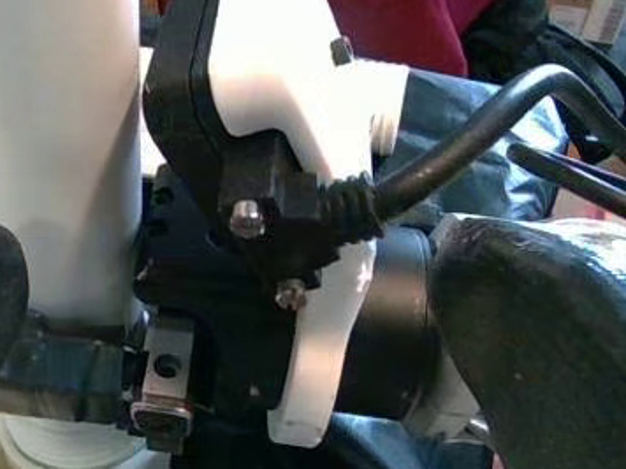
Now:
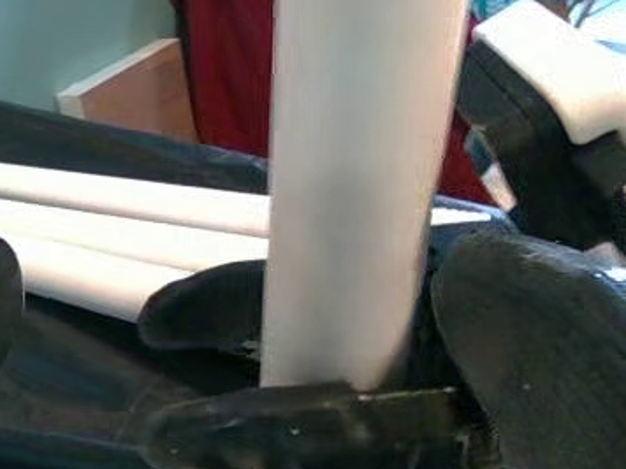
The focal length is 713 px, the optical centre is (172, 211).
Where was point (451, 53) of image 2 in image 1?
moved
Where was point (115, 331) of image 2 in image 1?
hidden
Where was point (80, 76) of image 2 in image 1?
out of view
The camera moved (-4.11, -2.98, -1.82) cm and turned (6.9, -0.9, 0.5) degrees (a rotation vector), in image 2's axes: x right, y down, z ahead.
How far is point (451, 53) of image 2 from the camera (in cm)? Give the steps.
Match in image 1: it moved, so can't triangulate
Depth ≈ 13.3 cm
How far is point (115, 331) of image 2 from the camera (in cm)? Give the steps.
Match in image 1: hidden, so can't triangulate
Depth ≈ 37.1 cm
